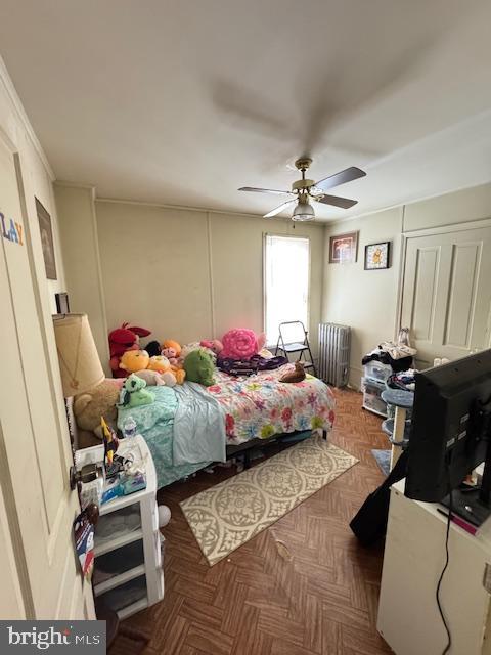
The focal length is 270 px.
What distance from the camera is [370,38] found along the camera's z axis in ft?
3.26

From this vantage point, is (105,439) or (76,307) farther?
(76,307)

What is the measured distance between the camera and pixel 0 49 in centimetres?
101

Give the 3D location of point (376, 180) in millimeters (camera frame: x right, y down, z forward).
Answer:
(1171, -1308, 2389)

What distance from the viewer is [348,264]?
385 centimetres

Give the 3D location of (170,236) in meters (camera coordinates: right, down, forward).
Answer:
(-0.89, -1.07, 3.16)

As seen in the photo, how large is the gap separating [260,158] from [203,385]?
200 centimetres

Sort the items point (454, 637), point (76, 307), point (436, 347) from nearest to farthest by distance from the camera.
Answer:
point (454, 637)
point (76, 307)
point (436, 347)

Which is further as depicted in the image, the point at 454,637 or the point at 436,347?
the point at 436,347

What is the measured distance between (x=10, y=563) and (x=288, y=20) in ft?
5.27

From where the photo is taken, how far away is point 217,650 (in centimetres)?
120

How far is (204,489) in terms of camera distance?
2.08 m

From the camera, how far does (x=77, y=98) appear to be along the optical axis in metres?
1.29

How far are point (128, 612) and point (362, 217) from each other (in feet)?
13.8

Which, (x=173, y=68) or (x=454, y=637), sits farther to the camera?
(x=173, y=68)

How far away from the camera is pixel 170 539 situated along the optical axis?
5.57ft

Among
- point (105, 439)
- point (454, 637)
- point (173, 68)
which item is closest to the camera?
point (454, 637)

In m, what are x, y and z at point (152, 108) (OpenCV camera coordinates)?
(-0.47, -1.12, 1.37)

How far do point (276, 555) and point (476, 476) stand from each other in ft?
3.82

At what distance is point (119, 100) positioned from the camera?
1310 millimetres

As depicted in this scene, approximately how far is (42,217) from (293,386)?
7.51 feet

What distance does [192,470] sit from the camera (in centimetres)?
205

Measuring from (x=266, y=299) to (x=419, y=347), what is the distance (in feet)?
6.54
